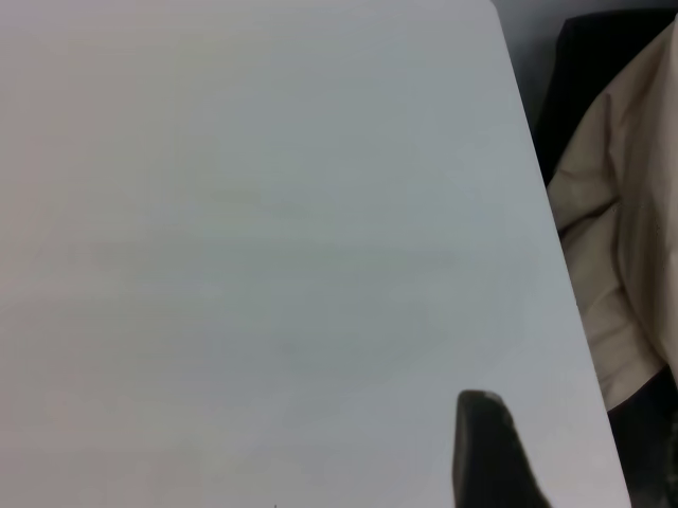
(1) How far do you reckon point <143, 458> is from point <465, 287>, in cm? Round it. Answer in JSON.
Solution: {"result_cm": 28}
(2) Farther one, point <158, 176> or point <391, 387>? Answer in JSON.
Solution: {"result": "point <158, 176>"}
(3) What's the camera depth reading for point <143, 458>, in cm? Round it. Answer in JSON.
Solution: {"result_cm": 45}
